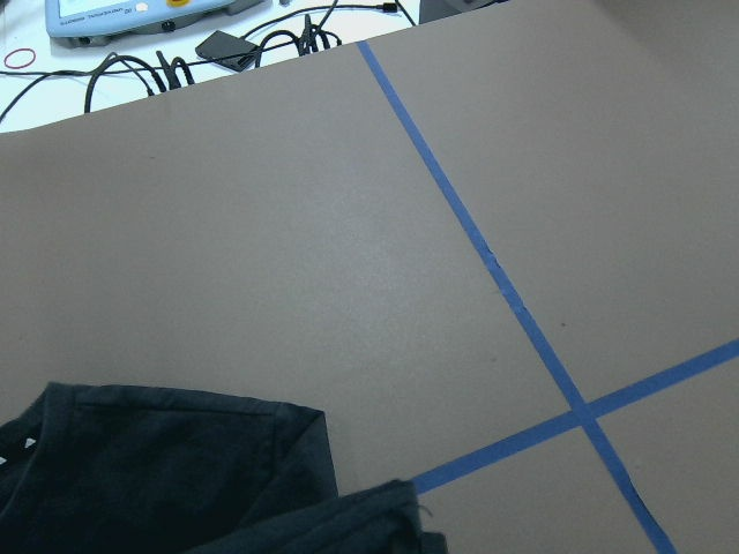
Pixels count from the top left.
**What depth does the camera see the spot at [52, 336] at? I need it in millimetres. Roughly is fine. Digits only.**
362

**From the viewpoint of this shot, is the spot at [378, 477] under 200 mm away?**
no

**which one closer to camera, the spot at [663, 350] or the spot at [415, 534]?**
spot at [415, 534]

